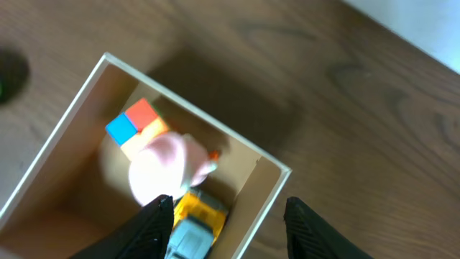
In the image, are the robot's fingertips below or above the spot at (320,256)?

above

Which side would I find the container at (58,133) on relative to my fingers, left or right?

left

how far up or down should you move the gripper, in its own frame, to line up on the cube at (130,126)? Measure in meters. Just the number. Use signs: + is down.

0.021

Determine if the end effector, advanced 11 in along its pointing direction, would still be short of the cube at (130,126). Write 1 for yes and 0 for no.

0

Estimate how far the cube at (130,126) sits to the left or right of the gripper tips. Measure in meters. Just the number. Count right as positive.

-0.095

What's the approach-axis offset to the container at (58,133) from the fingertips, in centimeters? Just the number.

9.3

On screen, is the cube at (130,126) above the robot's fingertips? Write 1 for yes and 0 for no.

1

